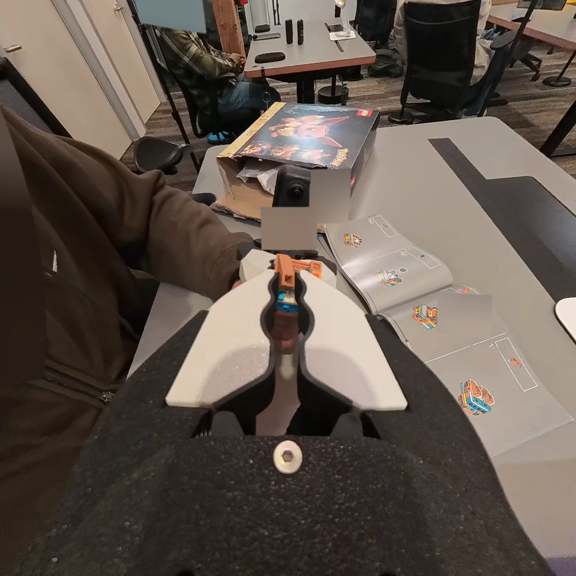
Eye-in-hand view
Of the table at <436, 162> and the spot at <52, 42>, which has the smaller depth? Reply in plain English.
Between the table at <436, 162> and the spot at <52, 42>, the one more in the foreground is the table at <436, 162>.
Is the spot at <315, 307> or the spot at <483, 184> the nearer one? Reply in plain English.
Between the spot at <315, 307> and the spot at <483, 184>, the one that comes first in depth is the spot at <315, 307>.
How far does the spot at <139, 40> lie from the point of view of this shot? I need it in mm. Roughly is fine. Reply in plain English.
The camera is separated from the spot at <139, 40> by 2937 mm.
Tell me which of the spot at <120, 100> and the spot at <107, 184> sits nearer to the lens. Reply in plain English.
Between the spot at <120, 100> and the spot at <107, 184>, the one closer to the camera is the spot at <107, 184>.
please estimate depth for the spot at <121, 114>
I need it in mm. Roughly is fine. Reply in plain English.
As far as I can tell, the spot at <121, 114> is 2556 mm from the camera.
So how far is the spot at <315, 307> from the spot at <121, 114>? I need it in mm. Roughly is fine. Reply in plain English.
The vector from the spot at <315, 307> to the spot at <121, 114> has a length of 3547 mm.
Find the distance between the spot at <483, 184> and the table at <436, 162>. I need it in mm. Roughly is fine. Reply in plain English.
The table at <436, 162> lies at a distance from the spot at <483, 184> of about 110 mm.
